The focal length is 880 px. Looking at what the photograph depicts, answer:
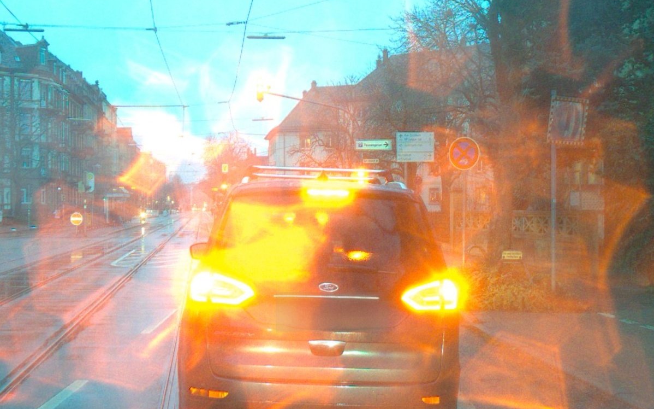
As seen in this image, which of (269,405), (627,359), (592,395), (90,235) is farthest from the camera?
(90,235)

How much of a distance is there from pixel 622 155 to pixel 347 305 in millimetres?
12908

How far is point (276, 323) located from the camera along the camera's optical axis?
201 inches

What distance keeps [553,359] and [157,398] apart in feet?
19.8

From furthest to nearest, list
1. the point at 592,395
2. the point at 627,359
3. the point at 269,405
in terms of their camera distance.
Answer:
the point at 627,359, the point at 592,395, the point at 269,405

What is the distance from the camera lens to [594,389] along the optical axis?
840cm

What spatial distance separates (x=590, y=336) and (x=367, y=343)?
7.14 metres

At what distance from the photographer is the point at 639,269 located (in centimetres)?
1736

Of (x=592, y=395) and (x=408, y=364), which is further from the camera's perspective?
(x=592, y=395)

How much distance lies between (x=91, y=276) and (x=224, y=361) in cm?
4273

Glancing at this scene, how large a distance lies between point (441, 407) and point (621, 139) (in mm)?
13054

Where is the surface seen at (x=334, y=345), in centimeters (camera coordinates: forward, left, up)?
(513, -4, -78)

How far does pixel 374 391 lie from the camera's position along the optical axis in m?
5.11

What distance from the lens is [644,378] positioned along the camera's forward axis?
8.56 m

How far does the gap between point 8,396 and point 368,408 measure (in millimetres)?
3376

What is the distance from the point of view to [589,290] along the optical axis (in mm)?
16946

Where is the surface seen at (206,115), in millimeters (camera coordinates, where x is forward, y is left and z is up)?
(47299, 6491, 4596)

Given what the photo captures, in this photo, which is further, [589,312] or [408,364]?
[589,312]

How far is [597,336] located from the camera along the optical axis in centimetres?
1138

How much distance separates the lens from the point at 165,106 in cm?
3827

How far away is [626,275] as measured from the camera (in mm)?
17595

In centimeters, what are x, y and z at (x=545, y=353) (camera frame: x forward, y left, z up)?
(1041, -254, -166)

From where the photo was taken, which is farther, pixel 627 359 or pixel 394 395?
pixel 627 359
